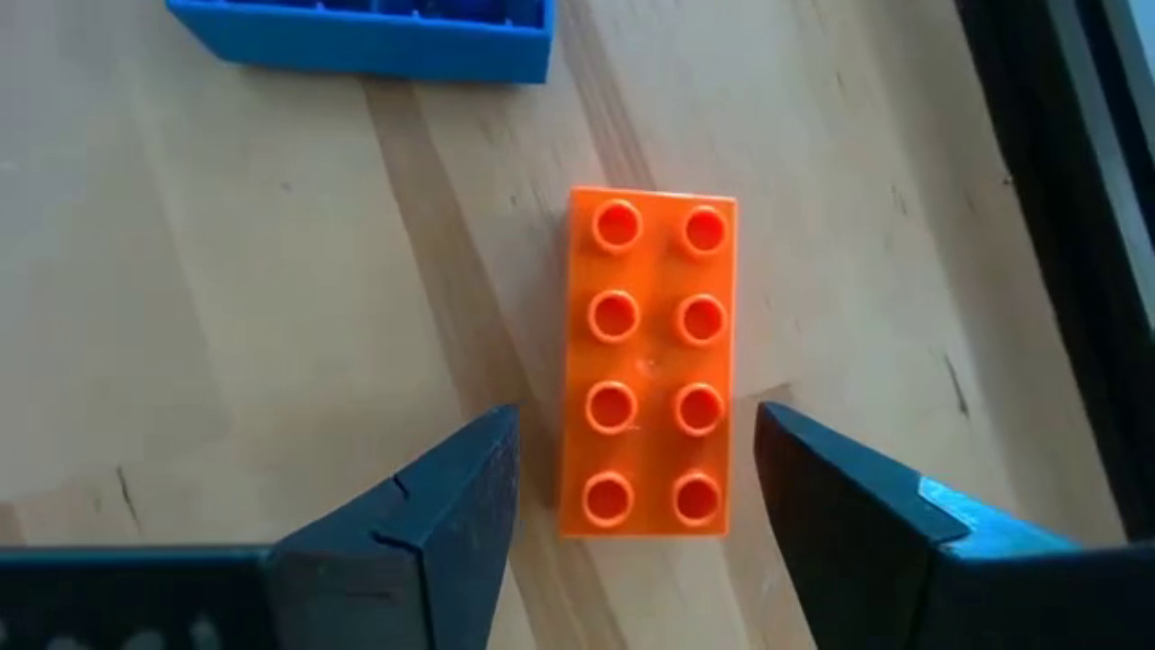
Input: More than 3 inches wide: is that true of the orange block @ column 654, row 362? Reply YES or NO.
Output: NO
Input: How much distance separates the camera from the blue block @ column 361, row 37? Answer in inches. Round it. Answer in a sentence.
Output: The depth is 4 inches.
